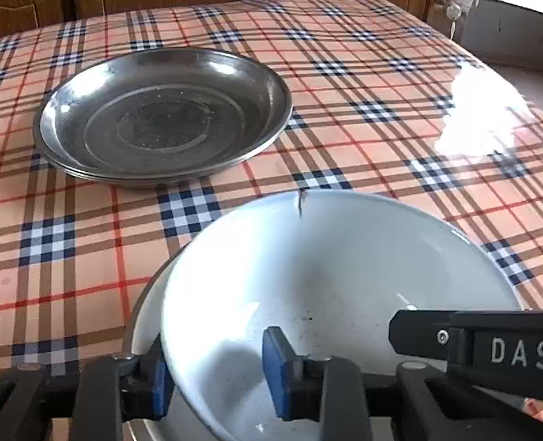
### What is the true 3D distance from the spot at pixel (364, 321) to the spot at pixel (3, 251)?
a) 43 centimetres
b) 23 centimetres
b

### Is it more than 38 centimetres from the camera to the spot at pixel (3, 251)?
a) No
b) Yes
a

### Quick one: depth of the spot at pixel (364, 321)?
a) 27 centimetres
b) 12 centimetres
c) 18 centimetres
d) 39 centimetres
c

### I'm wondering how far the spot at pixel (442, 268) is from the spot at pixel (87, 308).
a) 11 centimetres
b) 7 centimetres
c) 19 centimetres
c

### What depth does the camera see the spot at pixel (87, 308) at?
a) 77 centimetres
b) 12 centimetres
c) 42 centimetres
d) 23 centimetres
d

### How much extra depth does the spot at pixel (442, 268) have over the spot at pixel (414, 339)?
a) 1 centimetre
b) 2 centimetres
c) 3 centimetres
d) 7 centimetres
c

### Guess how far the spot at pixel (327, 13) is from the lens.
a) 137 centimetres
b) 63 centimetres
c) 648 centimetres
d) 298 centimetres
b

